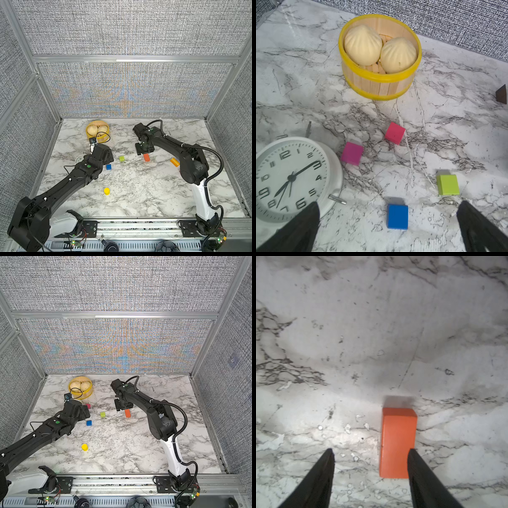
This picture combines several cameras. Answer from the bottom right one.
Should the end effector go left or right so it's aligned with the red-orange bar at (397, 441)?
right
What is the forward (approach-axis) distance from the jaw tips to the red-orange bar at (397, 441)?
~2.5 cm
